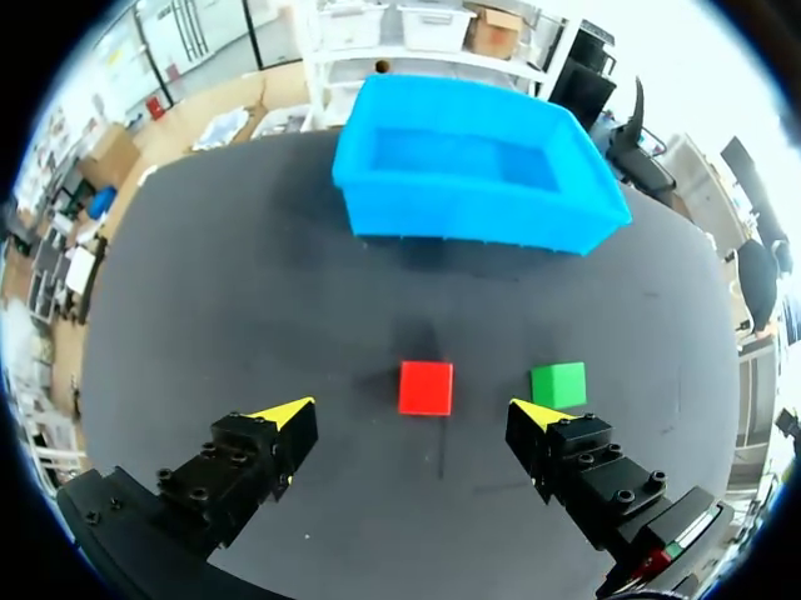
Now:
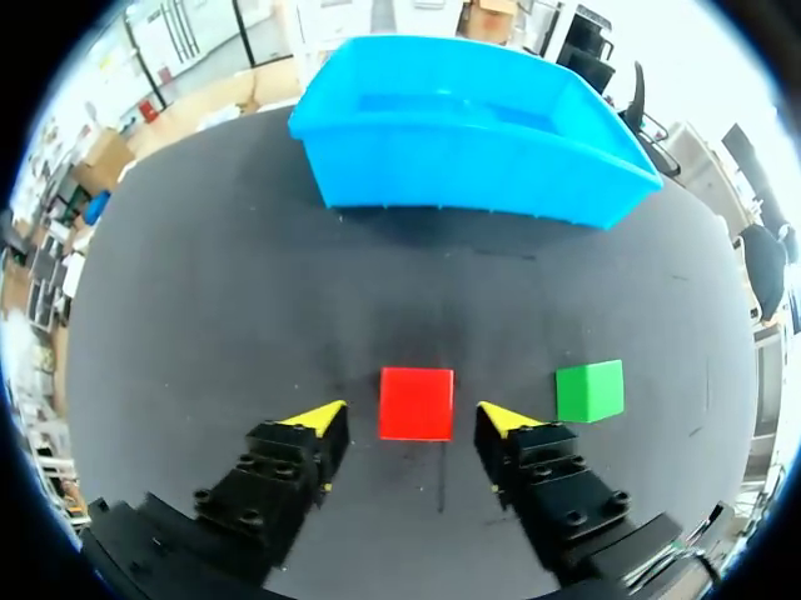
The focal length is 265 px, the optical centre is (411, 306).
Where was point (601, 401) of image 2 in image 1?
[565, 394]
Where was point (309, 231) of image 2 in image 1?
[340, 254]
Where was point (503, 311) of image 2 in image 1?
[491, 322]
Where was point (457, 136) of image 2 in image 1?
[461, 190]
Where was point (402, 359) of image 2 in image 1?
[414, 356]
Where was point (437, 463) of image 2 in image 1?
[438, 437]
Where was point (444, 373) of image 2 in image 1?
[447, 366]
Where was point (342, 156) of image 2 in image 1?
[372, 199]
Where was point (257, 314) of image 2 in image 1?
[297, 319]
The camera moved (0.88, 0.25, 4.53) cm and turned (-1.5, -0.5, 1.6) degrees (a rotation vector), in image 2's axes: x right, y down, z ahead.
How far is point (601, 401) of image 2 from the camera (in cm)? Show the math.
Match in image 1: (565, 394)
Lens distortion: too large to triangulate
Depth by eye ≈ 10.2 cm
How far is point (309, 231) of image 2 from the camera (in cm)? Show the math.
Match in image 1: (340, 254)
Lens distortion: too large to triangulate
Depth by eye ≈ 15.1 cm
